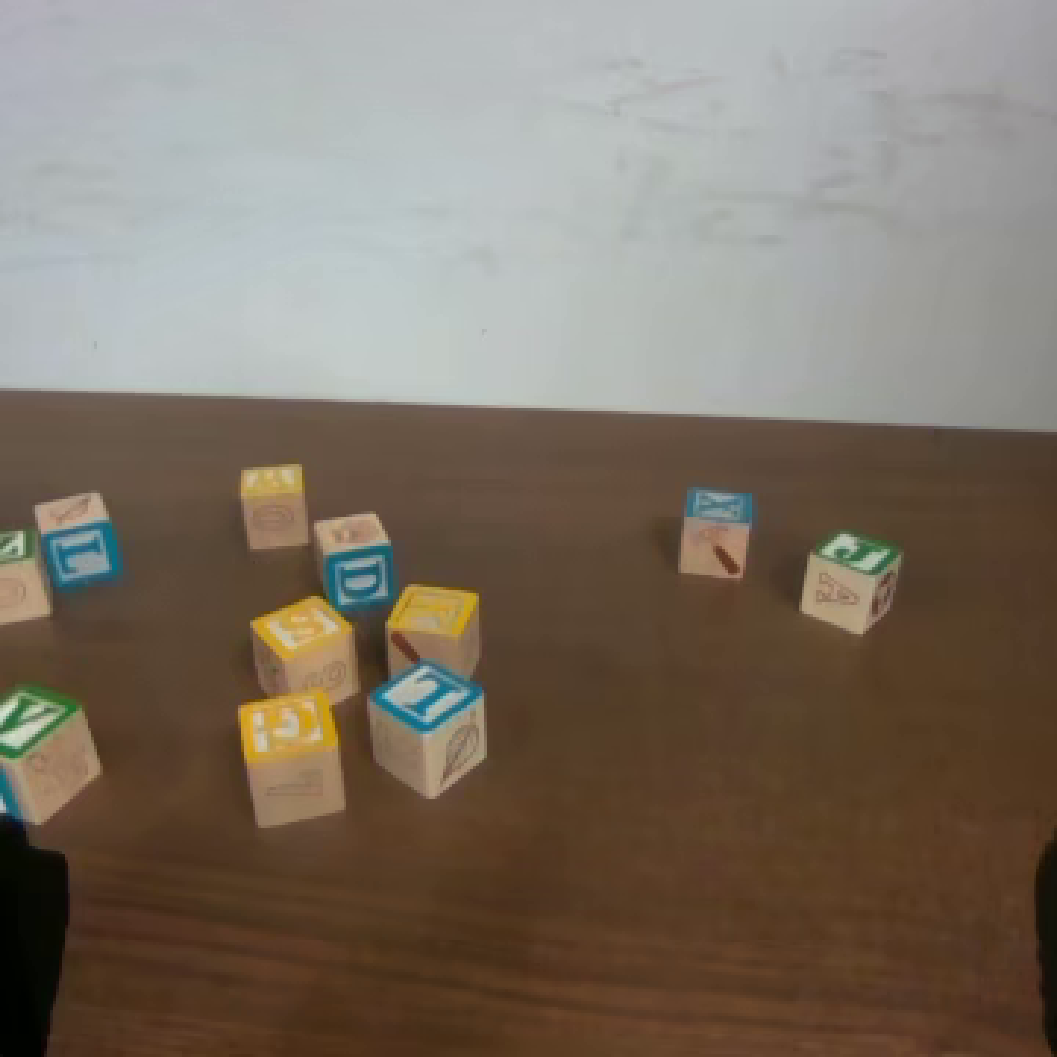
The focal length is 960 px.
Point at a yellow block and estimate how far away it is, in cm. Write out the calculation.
Position in the image: (286, 723)
Edge pixels: (243, 732), (330, 719)
Apparent span = sqrt((330 - 243)^2 + (732 - 719)^2) = 88 px
Actual span: about 2.9 cm
Depth = focal length * actual span / apparent span = 960 * 2.9 / 88 = 31.6 cm
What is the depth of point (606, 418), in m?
0.624
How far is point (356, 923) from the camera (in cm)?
28.9
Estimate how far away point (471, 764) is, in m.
0.343
